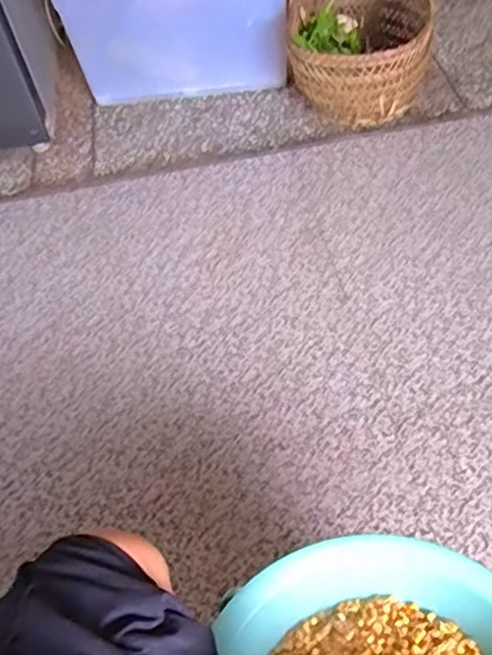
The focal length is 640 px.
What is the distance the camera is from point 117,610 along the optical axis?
468 millimetres

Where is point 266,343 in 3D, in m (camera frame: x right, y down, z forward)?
(0.037, 0.030, 1.160)

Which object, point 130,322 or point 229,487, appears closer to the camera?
point 229,487

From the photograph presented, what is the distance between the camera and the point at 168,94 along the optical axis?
1728 millimetres

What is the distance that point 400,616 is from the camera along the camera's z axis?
0.601 metres

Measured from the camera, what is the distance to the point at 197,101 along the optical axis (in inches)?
66.63

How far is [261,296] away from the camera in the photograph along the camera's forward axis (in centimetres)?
123.9

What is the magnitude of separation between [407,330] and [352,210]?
34.3cm

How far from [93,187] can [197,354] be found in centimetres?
57.6

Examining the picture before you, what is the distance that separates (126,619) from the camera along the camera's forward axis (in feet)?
1.527

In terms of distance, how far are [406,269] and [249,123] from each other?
62.3 centimetres

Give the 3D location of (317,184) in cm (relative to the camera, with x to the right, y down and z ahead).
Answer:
(16.0, -31.6, 143.1)

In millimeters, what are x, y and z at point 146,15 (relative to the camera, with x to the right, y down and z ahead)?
(-236, -749, 1605)

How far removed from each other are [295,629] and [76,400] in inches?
25.32

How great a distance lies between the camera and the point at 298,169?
1479 mm

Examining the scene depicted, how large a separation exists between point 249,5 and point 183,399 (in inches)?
40.07

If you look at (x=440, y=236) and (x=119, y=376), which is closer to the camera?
(x=119, y=376)

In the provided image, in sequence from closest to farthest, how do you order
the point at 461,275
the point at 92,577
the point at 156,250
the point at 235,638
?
1. the point at 92,577
2. the point at 235,638
3. the point at 461,275
4. the point at 156,250

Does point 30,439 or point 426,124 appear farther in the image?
point 426,124

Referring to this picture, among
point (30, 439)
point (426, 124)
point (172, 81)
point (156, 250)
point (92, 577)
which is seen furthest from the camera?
point (172, 81)

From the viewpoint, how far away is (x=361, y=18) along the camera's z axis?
5.651ft

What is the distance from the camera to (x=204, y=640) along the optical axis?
1.593 ft

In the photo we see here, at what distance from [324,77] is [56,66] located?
2.655ft
